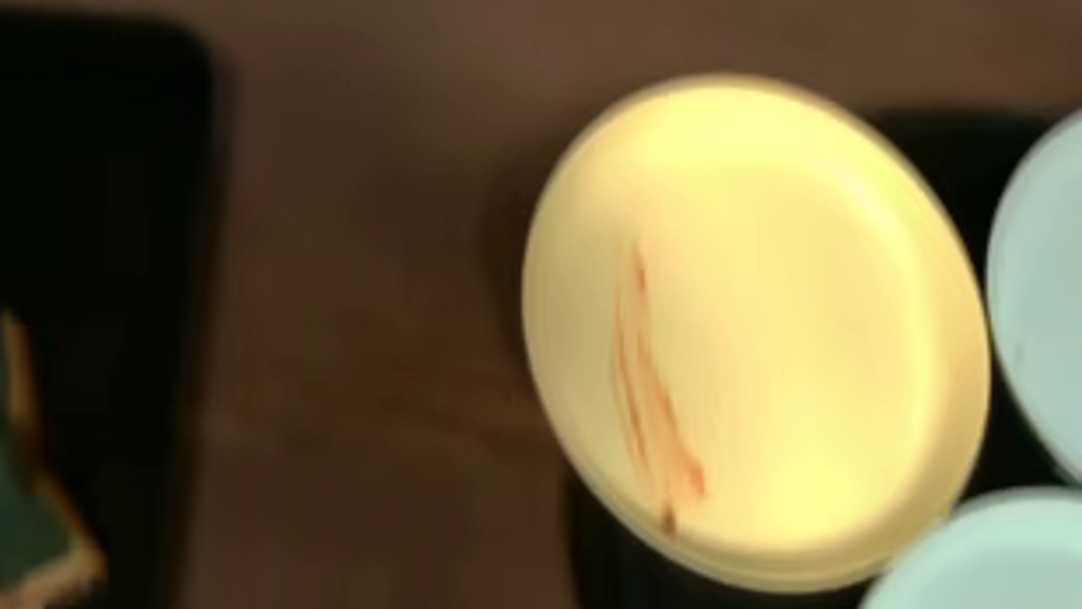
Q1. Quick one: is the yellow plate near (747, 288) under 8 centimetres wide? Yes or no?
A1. no

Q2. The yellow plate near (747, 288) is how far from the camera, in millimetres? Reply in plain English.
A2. The estimated depth of the yellow plate near (747, 288) from the camera is 427 millimetres.

